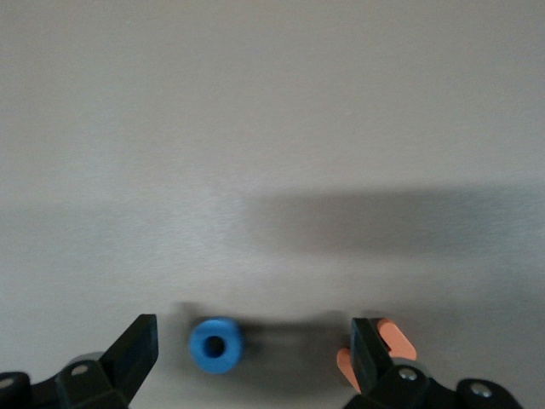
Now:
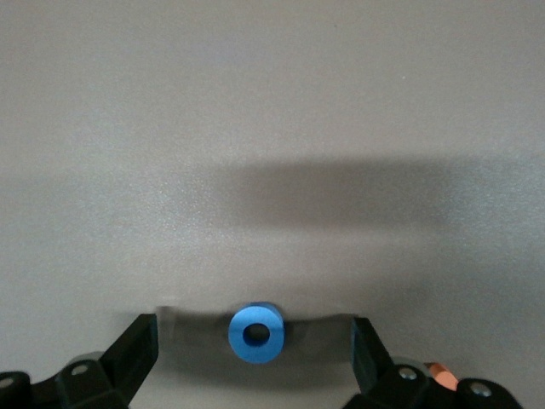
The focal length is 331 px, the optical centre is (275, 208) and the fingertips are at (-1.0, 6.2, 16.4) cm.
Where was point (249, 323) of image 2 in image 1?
[208, 335]
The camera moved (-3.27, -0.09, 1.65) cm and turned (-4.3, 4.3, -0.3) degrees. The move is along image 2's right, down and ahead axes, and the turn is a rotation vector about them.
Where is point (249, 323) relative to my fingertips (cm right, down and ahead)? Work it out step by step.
In image 1: (208, 335)
Lens distortion: small
With the camera's turn undone = (208, 335) rotated by (4.3, -4.3, 0.3) degrees = (183, 309)
Shift in x = 183 - 249 = -66 px
Pixels from centre = 183 - 275 = -92 px
Depth = (focal length * move right - pixels from centre * move ahead) / shift = (331 * (-3.27) - (-92) * 1.65) / (-66) = (-1082.37 - (-151.8)) / (-66) = -930.57 / (-66) = 14.1 cm
Right of the camera = (x - centre x) * depth / focal length = (249 - 275) * 14.1 / 331 = -1.1 cm
Down from the camera = (y - centre y) * depth / focal length = (323 - 208) * 14.1 / 331 = 4.9 cm
From the fingertips = (right, down, depth) - fingertips = (-1.1, 4.9, 14.1) - (-1.0, 6.2, 16.4) = (-0.1, -1.3, -2.3) cm
Would closing now pinch that exact spot? maybe
